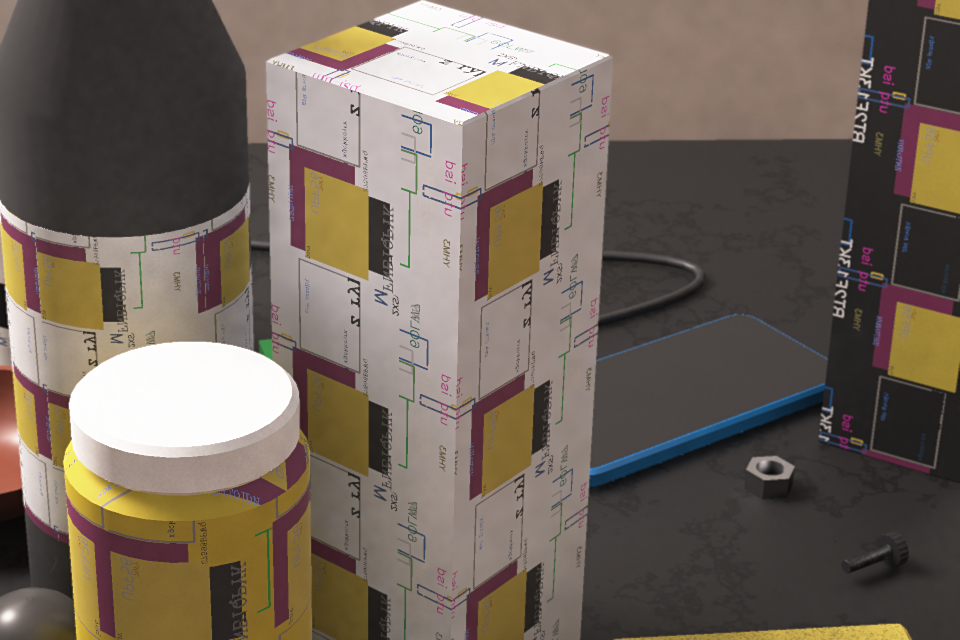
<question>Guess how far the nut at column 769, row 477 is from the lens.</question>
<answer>792 millimeters</answer>
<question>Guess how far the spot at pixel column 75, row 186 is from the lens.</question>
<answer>624 millimeters</answer>
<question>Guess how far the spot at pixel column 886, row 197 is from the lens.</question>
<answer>775 millimeters</answer>
